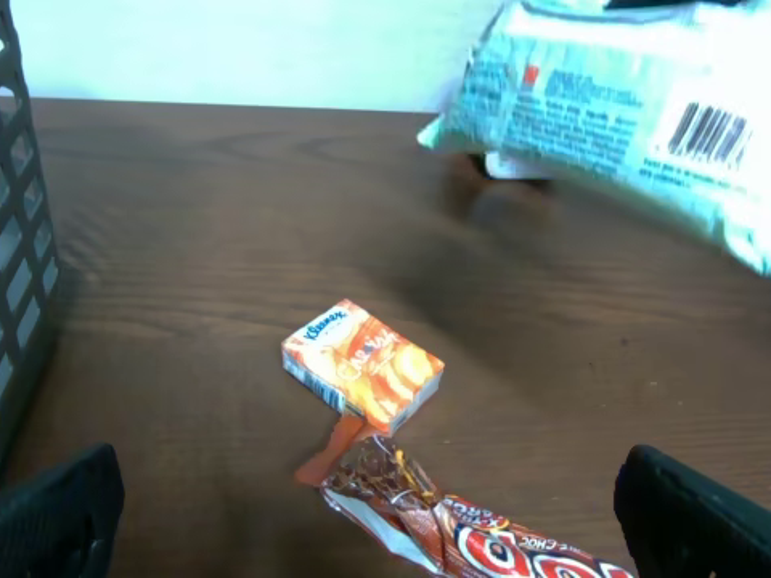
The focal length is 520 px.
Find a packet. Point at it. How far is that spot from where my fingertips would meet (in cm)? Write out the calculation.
Where the fingertips would meet: pixel (360, 475), depth ≈ 9.5 cm
Packet: pixel (367, 370), depth ≈ 27.8 cm
Forward = object depth − fingertip depth = 27.8 − 9.5 = 18.3 cm
Right of the fingertips ≈ 0.2 cm
Down from the fingertips ≈ 0.8 cm
Straight-line distance = √(forward² + right² + down²) = √(18.3² + 0.2² + 0.8²) = 18.3 cm
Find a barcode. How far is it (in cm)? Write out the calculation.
Position in the image: (712, 130)
Edge pixels: (704, 161), (716, 108)
Size in pixels = √((716 − 704)² + (161 − 108)²) = 54 px
Physical size ≈ 1.6 cm
Depth = focal length × physical size / size in pixels = 520 × 1.6 / 54 = 15.4 cm
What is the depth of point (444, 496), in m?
0.232
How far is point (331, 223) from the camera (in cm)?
42.2
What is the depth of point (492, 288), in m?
0.381
